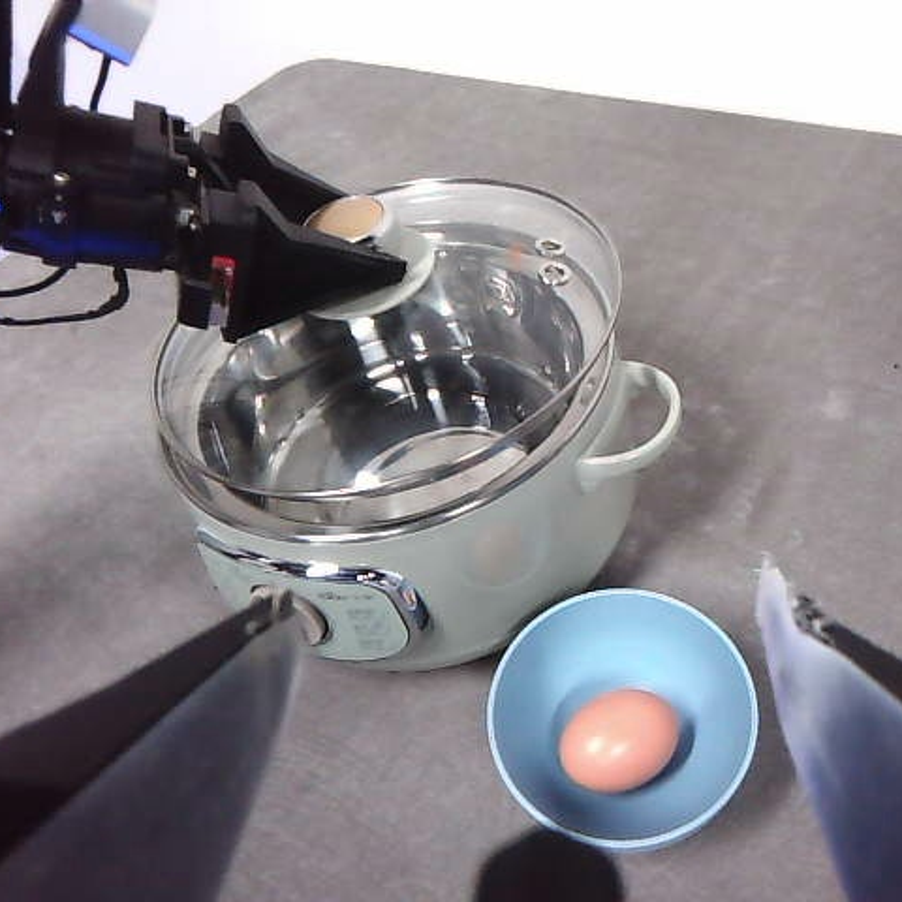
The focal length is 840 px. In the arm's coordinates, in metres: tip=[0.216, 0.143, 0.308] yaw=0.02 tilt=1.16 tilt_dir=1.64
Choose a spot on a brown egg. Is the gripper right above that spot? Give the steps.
Brown egg: pixel (619, 739)
Where the gripper would land: below the picture
Offset right in the picture: about 0.014 m
Offset up in the picture: about 0.104 m
Picture right, in the arm's axes = (cos(yaw), sin(yaw)) = (cos(0.02), sin(0.02)) = (1.000, 0.020)
Picture up, in the arm's axes = (-sin(yaw), cos(yaw)) = (-0.020, 1.000)
Move = offset right * picture right + offset up * picture up = 0.014 * (1.000, 0.020) + 0.104 * (-0.020, 1.000) = (0.012, 0.104) m
Goal = tip + move = (0.216, 0.143) + (0.012, 0.104) = (0.228, 0.247) m
Length of the move = sqrt(0.012^2 + 0.104^2) = 0.105 m
Lined up (within 0.02 m)? 0.105 >= 0.02, so no
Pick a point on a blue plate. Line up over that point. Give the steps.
Blue plate: pixel (540, 686)
Where the gripper would land: below the picture
Offset right in the picture: about -0.023 m
Offset up in the picture: about 0.137 m
Picture right, in the arm's axes = (cos(yaw), sin(yaw)) = (cos(0.02), sin(0.02)) = (1.000, 0.020)
Picture up, in the arm's axes = (-sin(yaw), cos(yaw)) = (-0.020, 1.000)
Move = offset right * picture right + offset up * picture up = -0.023 * (1.000, 0.020) + 0.137 * (-0.020, 1.000) = (-0.026, 0.137) m
Goal = tip + move = (0.216, 0.143) + (-0.026, 0.137) = (0.190, 0.280) m
Length of the move = sqrt((-0.026)^2 + 0.137^2) = 0.139 m
Already lined up (within 0.02 m)? 0.139 >= 0.02, so no
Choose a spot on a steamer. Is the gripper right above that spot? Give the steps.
Steamer: pixel (485, 545)
Where the gripper would land: below the picture
Offset right in the picture: about -0.041 m
Offset up in the picture: about 0.162 m
Picture right, in the arm's axes = (cos(yaw), sin(yaw)) = (cos(0.02), sin(0.02)) = (1.000, 0.020)
Picture up, in the arm's axes = (-sin(yaw), cos(yaw)) = (-0.020, 1.000)
Move = offset right * picture right + offset up * picture up = -0.041 * (1.000, 0.020) + 0.162 * (-0.020, 1.000) = (-0.044, 0.161) m
Goal = tip + move = (0.216, 0.143) + (-0.044, 0.161) = (0.172, 0.304) m
Length of the move = sqrt((-0.044)^2 + 0.161^2) = 0.167 m
Lined up (within 0.02 m)? 0.167 >= 0.02, so no
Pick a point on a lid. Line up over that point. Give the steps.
Lid: pixel (399, 339)
Where the gripper would land: below the picture
Offset right in the picture: about -0.104 m
Offset up in the picture: about 0.338 m
Picture right, in the arm's axes = (cos(yaw), sin(yaw)) = (cos(0.02), sin(0.02)) = (1.000, 0.020)
Picture up, in the arm's axes = (-sin(yaw), cos(yaw)) = (-0.020, 1.000)
Move = offset right * picture right + offset up * picture up = -0.104 * (1.000, 0.020) + 0.338 * (-0.020, 1.000) = (-0.111, 0.336) m
Goal = tip + move = (0.216, 0.143) + (-0.111, 0.336) = (0.105, 0.479) m
Length of the move = sqrt((-0.111)^2 + 0.336^2) = 0.354 m
Already lined up (within 0.02 m)? 0.354 >= 0.02, so no
